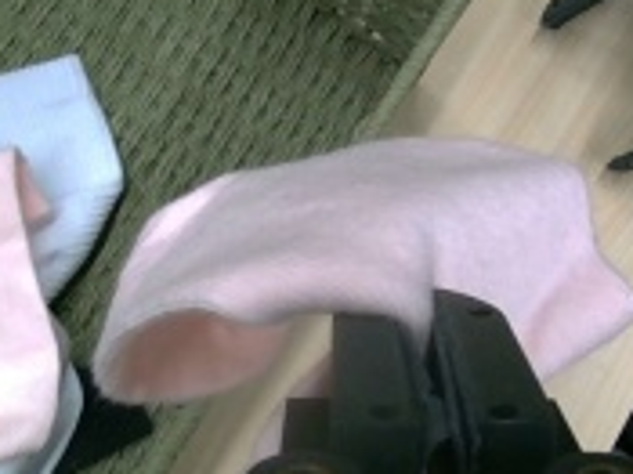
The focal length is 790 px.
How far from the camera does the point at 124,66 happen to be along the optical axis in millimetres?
368

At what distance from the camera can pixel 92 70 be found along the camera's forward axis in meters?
0.364

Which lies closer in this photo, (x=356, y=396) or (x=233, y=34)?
(x=356, y=396)

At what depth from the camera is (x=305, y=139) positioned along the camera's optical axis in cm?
37.8

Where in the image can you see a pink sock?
(385, 244)

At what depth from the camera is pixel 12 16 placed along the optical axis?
1.186ft

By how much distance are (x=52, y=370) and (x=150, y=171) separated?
0.109 m

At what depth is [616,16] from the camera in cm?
43.4

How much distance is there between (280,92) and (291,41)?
0.026m

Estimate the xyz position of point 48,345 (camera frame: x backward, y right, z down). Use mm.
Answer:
(-293, -100, 41)

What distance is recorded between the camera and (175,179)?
0.363 metres

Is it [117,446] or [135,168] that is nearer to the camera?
[117,446]

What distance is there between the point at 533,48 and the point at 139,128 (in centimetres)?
20.8

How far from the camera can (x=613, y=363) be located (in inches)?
15.55

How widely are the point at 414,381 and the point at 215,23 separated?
31.9 centimetres

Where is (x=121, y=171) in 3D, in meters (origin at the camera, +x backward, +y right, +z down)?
(-0.350, -0.085, -0.028)

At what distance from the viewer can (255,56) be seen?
382mm
